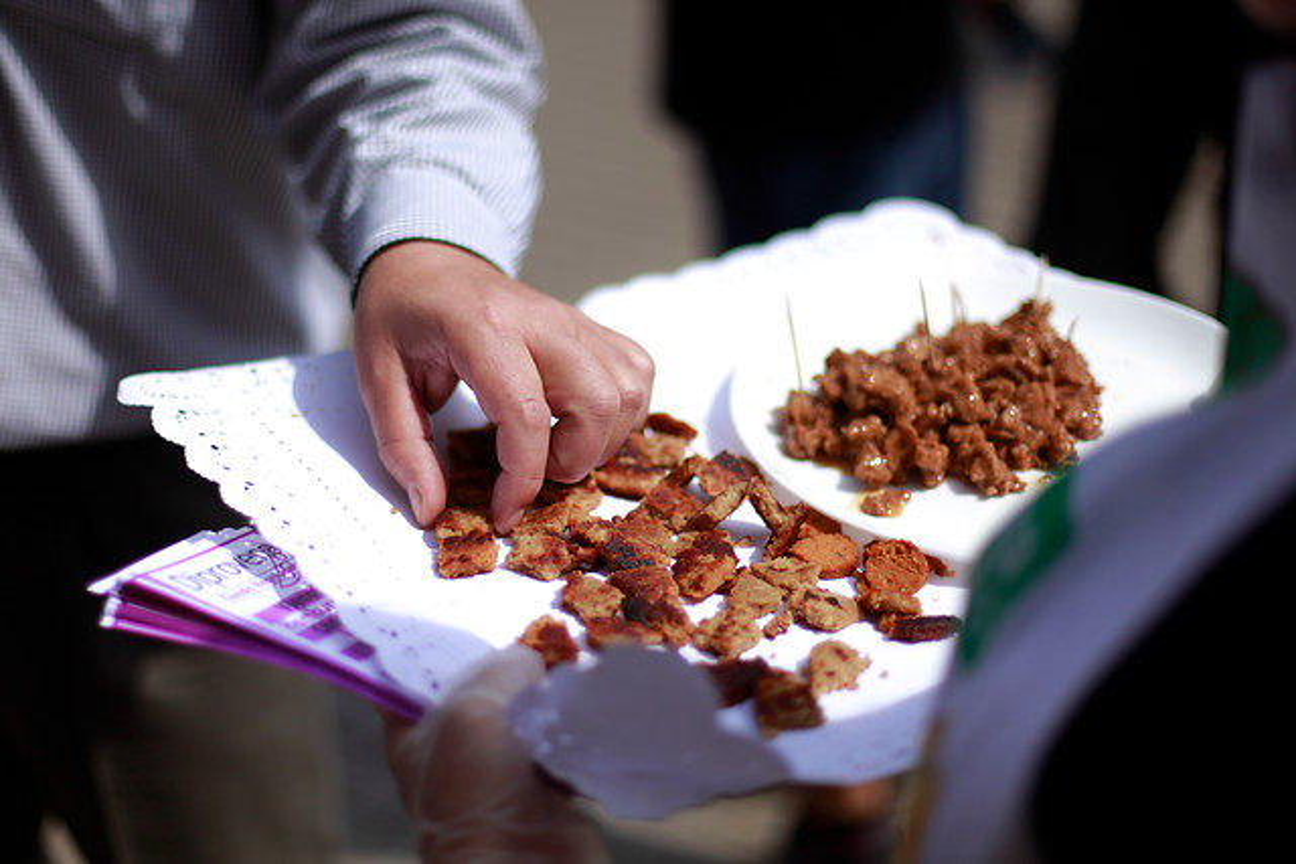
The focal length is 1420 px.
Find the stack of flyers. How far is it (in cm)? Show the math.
Position in the image: (248, 614)
Edge pixels: (114, 573), (426, 699)
Size in the image = sqrt((426 - 114)^2 + (699 - 573)^2) = 336 px
Real size ≈ 10.2 cm
Depth = focal length * real size / size in the image = 1420 * 10.2 / 336 = 43.1 cm
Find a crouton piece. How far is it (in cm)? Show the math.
Position in the image: (920, 628)
Edge pixels: (877, 628), (960, 626)
Size in the image = sqrt((960 - 877)^2 + (628 - 626)^2) = 83 px
Real size ≈ 2.6 cm
Depth = focal length * real size / size in the image = 1420 * 2.6 / 83 = 44.5 cm
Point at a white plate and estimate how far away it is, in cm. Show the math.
Position in the image: (989, 290)
Edge pixels: (734, 415), (1224, 334)
Size in the image = sqrt((1224 - 734)^2 + (415 - 334)^2) = 497 px
Real size ≈ 20.3 cm
Depth = focal length * real size / size in the image = 1420 * 20.3 / 497 = 58.0 cm
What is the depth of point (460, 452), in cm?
51.8
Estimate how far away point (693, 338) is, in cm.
60.4
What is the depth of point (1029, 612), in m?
0.29
